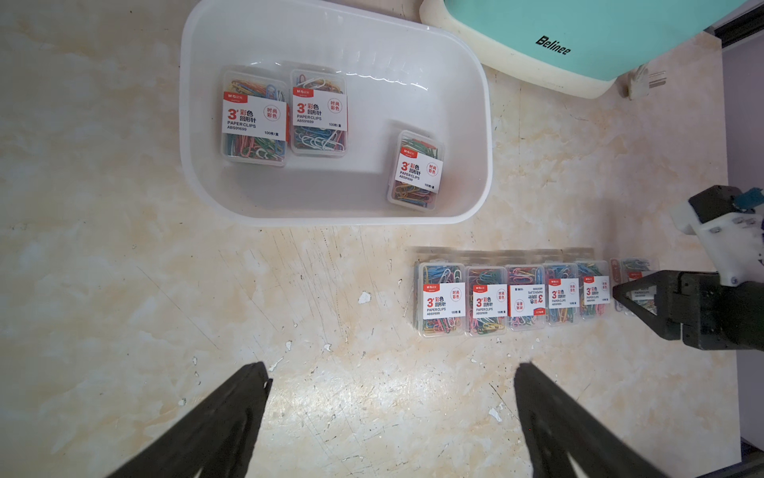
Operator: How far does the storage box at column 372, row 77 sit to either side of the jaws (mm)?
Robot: 12 left
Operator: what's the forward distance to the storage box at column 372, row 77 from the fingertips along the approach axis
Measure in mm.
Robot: 252
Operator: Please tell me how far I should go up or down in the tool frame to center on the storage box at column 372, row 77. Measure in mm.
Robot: 96 up
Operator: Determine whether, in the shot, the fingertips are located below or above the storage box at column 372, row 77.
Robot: below
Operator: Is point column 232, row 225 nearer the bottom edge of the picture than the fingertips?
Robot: no
